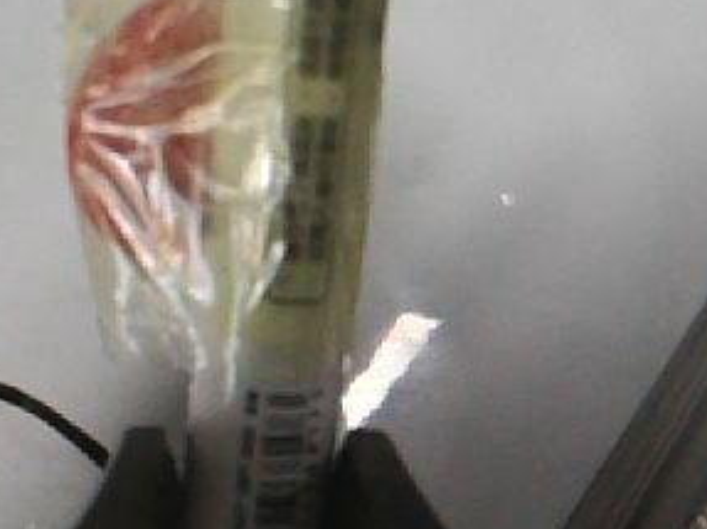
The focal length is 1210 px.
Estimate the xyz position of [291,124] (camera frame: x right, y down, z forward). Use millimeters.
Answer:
(-5, -12, 106)

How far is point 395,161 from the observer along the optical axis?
10.30 inches

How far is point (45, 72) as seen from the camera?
0.225 meters

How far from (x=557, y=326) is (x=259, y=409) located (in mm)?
166

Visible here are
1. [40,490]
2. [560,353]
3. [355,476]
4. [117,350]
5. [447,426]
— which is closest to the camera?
[355,476]

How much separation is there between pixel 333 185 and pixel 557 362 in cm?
16.3

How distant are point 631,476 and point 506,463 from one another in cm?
2.8

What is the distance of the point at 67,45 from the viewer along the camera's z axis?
0.122 metres

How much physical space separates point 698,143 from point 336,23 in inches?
9.03

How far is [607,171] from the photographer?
29.4 cm

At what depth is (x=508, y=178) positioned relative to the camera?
0.277 meters

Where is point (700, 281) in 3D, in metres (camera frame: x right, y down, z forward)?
(0.080, 0.004, 0.292)

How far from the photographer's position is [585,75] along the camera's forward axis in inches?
11.98

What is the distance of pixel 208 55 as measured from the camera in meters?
0.109

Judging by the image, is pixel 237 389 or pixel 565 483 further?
pixel 565 483

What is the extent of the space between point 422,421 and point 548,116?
0.294ft

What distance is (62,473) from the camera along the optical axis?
19.9 centimetres

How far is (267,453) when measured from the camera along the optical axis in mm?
109

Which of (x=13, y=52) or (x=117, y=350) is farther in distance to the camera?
(x=13, y=52)

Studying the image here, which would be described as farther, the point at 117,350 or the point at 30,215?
the point at 30,215

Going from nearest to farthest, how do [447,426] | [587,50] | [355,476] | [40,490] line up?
1. [355,476]
2. [40,490]
3. [447,426]
4. [587,50]

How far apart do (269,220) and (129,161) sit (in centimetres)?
1.6

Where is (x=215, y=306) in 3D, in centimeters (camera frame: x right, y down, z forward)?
(-1.3, 0.4, 11.0)
